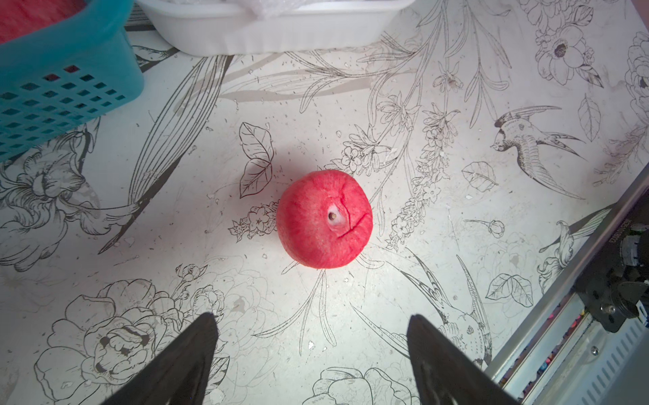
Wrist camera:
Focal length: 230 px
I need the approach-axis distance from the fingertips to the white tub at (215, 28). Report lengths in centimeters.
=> 13.9 cm.
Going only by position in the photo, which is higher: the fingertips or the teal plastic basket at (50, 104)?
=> The teal plastic basket at (50, 104).
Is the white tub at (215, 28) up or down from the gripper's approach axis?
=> Up.
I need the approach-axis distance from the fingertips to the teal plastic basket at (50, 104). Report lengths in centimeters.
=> 8.9 cm.
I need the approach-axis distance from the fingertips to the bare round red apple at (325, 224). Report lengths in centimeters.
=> 6.6 cm.
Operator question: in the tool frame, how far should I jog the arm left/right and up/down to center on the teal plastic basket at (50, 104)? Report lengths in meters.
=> Left: 0.164 m, then up: 0.073 m.
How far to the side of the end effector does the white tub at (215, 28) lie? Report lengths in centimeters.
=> Left: 7.2 cm.
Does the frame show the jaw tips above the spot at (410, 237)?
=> No.
